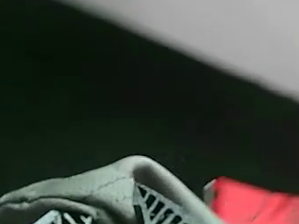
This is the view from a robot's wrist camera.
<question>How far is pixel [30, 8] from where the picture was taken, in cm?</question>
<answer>About 51 cm</answer>
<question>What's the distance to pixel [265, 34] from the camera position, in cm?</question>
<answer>About 48 cm</answer>
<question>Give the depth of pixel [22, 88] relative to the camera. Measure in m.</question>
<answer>About 0.45 m</answer>
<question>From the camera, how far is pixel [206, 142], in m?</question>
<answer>About 0.47 m</answer>
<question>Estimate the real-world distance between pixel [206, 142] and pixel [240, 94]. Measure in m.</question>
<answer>About 0.09 m</answer>
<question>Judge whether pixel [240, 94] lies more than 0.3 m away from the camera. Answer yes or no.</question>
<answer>Yes</answer>
